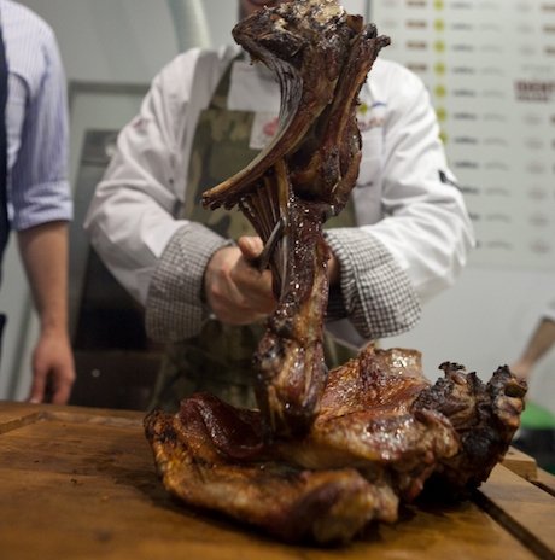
depth to the white chef coat at [379, 188]: 1.42 metres
nearer of the camouflage apron at [218, 339] and the roasted meat at [340, 448]: the roasted meat
depth of the surface at [337, 448]: 0.88 metres
measured depth of the surface at [504, 299]: 1.79 metres
